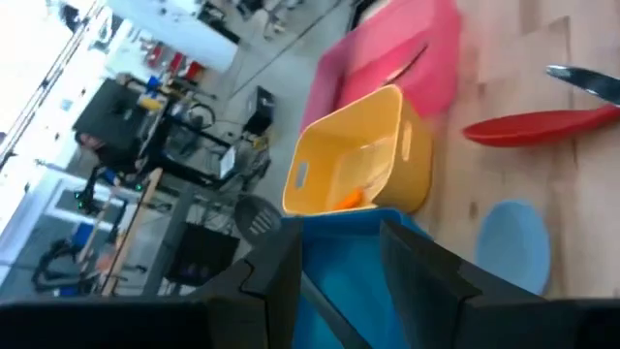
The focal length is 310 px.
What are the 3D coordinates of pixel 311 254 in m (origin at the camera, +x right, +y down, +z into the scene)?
(-0.002, 0.119, 0.484)

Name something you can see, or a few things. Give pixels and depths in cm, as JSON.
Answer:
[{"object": "teal bin", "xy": [350, 281], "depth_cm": 40.0}]

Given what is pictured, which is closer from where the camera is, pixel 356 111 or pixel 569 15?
pixel 569 15

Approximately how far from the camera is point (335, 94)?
0.601 metres

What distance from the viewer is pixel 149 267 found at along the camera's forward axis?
2.791 meters

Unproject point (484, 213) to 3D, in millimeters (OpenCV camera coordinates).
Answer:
(165, 35, 298)

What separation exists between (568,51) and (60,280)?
3.596 m

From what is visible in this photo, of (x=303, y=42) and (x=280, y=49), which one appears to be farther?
(x=280, y=49)

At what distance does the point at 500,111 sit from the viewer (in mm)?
328

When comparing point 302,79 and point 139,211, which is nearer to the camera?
point 139,211

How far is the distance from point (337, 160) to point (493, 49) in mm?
258

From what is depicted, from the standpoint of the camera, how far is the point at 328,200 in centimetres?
49.4

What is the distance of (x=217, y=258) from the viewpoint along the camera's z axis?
2.670 metres

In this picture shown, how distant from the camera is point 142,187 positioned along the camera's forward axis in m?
2.700

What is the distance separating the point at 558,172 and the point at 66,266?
3.657 meters

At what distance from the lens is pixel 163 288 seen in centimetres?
273.5

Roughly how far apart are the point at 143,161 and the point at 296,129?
5.046 ft

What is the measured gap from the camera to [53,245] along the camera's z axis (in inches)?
113.08
